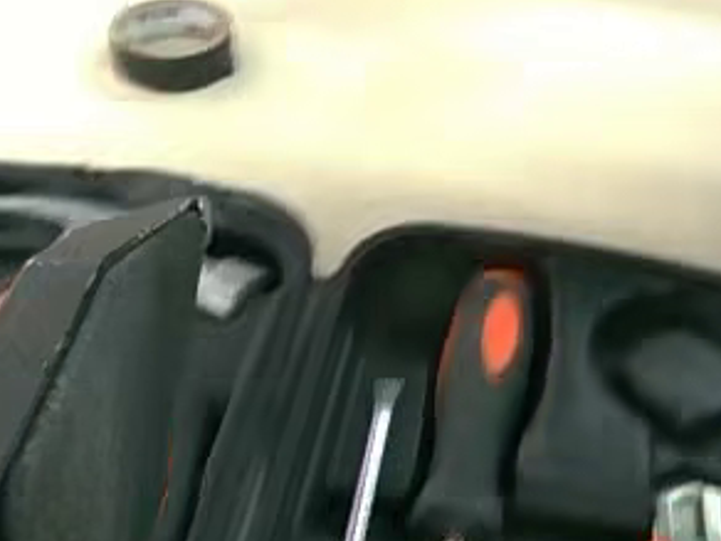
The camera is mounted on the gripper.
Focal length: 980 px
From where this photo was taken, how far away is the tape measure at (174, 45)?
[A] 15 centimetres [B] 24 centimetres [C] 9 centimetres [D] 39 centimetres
D
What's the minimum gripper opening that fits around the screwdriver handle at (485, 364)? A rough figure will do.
2 centimetres
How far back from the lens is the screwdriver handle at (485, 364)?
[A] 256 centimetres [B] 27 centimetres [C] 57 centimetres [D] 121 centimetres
B
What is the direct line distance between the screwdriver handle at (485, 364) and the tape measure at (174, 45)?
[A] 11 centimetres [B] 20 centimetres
B
